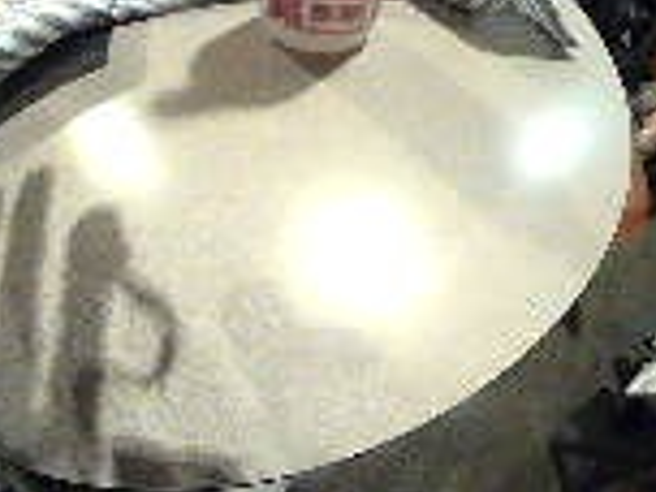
Camera-to-point 347,183 range? Use a full sentence.
=> The scene depth at point 347,183 is 110 millimeters.
How far would I have to move to get from point 127,252 to point 347,183 in a straight line? Tell me briefly.
=> Straight-line distance, point 127,252 to point 347,183: 75 millimeters.
camera to point 127,170 distance pls
Use a full sentence.
=> Point 127,170 is at a depth of 102 millimeters.
Determine the distance from point 472,84 to point 489,66. Use a full sentence.
=> A straight line from point 472,84 to point 489,66 would be 26 millimeters long.
Of point 127,252 and point 489,66, which sits deeper in the scene? Use a full sentence.
=> Checking point 127,252 against point 489,66, the farther from the camera turns out to be point 489,66.
what depth is point 265,287 at
Use a full sentence.
=> Point 265,287 lies at roughly 92 millimeters from the camera.
What's the distance from my viewpoint to point 472,84? Use a full sentence.
=> The scene depth at point 472,84 is 145 millimeters.
